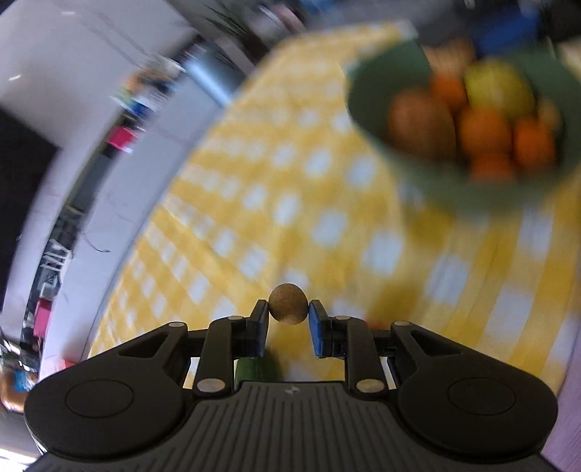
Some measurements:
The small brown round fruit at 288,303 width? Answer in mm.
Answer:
21
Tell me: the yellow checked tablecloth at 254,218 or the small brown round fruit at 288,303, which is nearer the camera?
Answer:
small brown round fruit
